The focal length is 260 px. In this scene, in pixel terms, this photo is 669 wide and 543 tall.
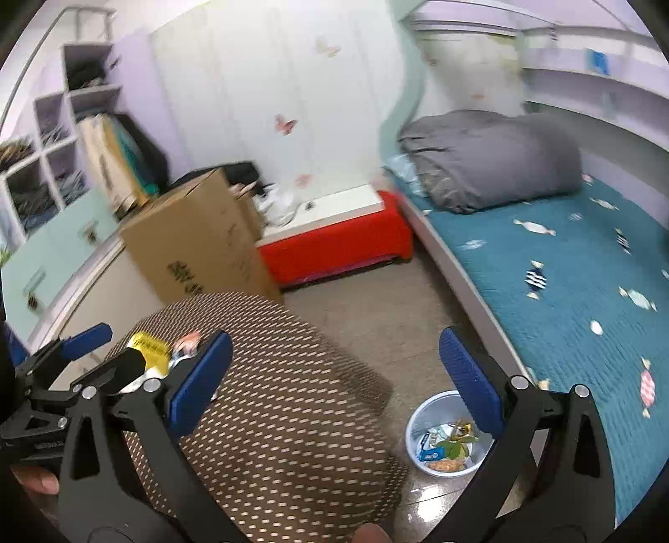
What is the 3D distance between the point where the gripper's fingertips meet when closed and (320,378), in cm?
16.7

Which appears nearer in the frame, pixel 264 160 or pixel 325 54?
pixel 325 54

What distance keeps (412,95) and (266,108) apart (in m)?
0.842

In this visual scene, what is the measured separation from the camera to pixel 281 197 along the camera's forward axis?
1387 mm

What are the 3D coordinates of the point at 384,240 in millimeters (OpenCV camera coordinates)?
(259, -89, 1363)

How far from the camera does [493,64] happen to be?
1085mm

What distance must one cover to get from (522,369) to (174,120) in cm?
192.9

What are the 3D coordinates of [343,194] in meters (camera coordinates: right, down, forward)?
(0.043, -0.379, 1.521)

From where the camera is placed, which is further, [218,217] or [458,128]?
[458,128]

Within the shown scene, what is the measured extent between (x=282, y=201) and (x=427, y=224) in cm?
78.4

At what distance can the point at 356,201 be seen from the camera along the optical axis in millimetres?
1392

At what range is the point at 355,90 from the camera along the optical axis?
1.230 metres

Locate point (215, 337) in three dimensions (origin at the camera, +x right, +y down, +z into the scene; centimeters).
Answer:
(-5.2, 3.4, 9.9)

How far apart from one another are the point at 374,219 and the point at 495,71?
1349 mm

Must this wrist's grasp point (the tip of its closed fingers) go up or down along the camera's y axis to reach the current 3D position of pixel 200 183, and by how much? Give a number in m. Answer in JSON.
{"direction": "up", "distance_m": 0.321}

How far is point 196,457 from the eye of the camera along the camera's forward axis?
19.5 cm

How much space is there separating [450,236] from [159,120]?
165.4 cm

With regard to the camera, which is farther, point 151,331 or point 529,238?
point 529,238

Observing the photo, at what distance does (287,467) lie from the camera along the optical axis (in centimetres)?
18.3

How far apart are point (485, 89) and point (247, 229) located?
5.575 ft

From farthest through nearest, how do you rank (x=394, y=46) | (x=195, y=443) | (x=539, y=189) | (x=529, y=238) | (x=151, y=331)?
1. (x=394, y=46)
2. (x=539, y=189)
3. (x=529, y=238)
4. (x=151, y=331)
5. (x=195, y=443)

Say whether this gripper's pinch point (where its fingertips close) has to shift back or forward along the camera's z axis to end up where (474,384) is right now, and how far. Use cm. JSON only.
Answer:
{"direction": "back", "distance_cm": 5.7}

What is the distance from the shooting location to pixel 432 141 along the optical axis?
1.067 m

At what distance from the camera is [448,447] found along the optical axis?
612 millimetres

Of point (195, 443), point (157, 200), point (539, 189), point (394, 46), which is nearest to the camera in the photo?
point (195, 443)

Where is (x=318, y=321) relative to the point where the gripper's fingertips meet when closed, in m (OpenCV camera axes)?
(-0.089, 0.295, 1.168)

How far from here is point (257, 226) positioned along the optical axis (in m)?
1.329
